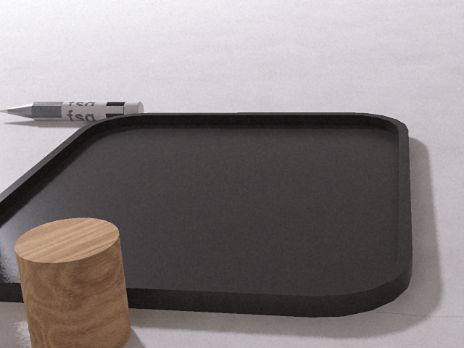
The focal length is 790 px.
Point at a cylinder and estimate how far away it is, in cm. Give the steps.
Pixel: (74, 284)
Opposite edges: (22, 292), (124, 279)
Span in pixels = √((124 − 22)² + (292 − 279)²) = 103 px
Actual span ≈ 4.7 cm
Depth = focal length × actual span ÷ span in pixels = 790 × 4.7 ÷ 103 = 36.0 cm
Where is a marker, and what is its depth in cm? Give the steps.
Pixel: (75, 110)
Opposite edges: (71, 101), (71, 120)
Span in pixels = 120 − 101 = 19 px
Actual span ≈ 1.8 cm
Depth = focal length × actual span ÷ span in pixels = 790 × 1.8 ÷ 19 = 74.8 cm
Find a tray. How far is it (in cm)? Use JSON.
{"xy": [233, 209], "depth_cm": 51.6}
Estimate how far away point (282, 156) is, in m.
0.607
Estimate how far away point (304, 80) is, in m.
0.834
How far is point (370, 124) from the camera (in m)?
0.662
